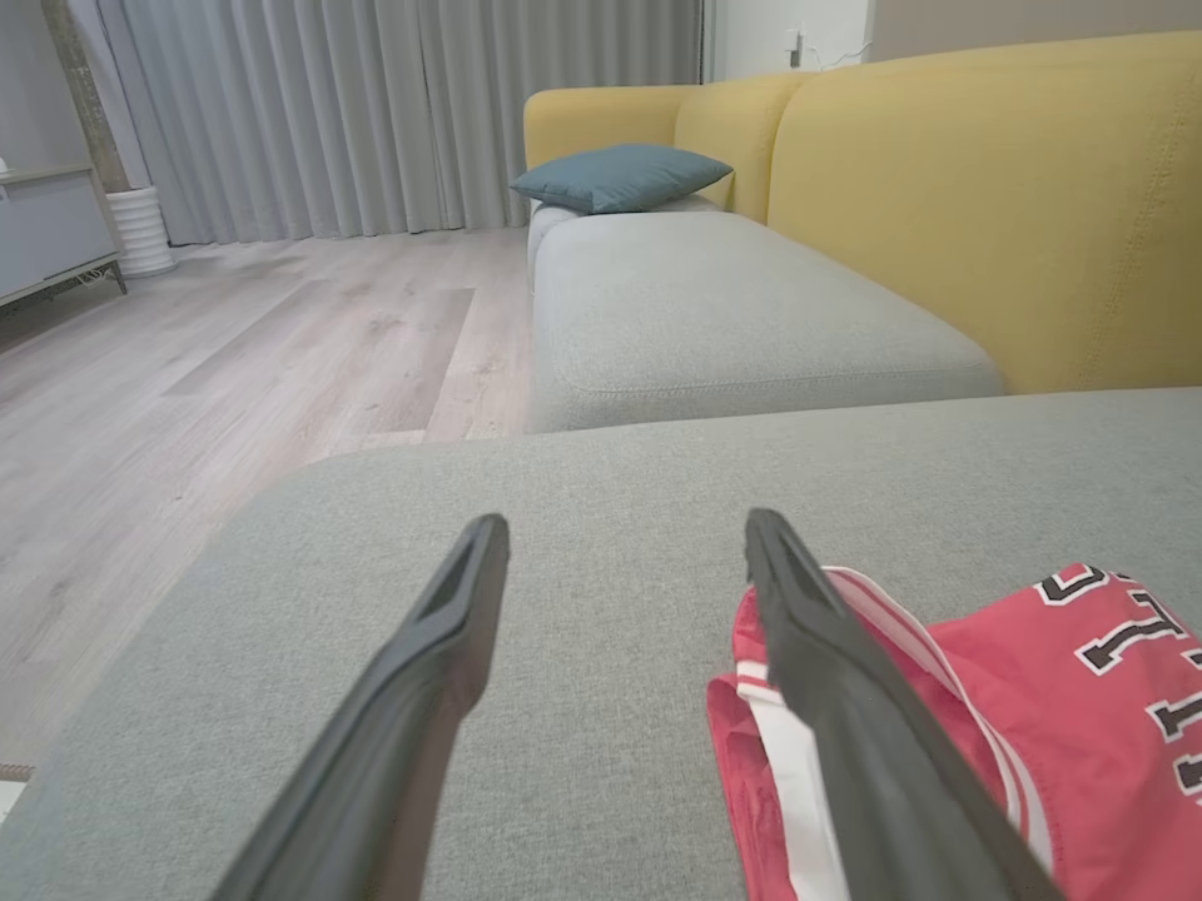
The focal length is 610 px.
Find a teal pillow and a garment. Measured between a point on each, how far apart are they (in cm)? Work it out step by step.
Teal pillow: at (631, 177), depth ≈ 163.0 cm
Garment: at (1121, 752), depth ≈ 19.5 cm
Gap in the image plane ≈ 90.7 cm
Depth gap = 163.0 − 19.5 = 143.5 cm
Straight-line distance = √(gap in the image plane² + depth gap²) = √(90.7² + 143.5²) = 169.8 cm
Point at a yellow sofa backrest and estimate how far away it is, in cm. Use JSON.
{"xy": [1099, 192], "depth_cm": 62.0}
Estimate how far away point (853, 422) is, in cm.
49.8
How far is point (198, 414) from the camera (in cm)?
143.3
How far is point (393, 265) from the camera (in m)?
2.738
